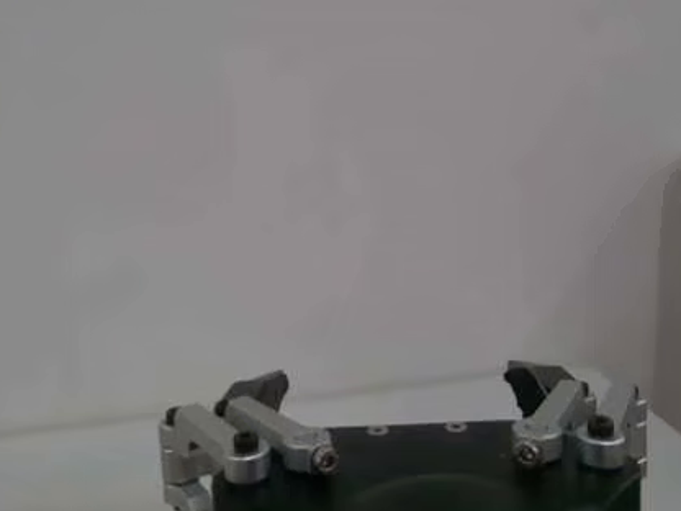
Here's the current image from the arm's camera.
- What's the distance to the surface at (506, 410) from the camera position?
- 50.0 cm
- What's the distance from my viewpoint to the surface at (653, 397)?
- 59.3 cm
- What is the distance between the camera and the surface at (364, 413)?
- 53.5 cm
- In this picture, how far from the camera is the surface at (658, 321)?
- 57.4 cm
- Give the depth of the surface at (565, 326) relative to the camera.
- 57.8 cm
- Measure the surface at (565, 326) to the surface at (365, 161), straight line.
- 28.2 cm
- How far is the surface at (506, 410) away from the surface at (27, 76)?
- 56.2 cm
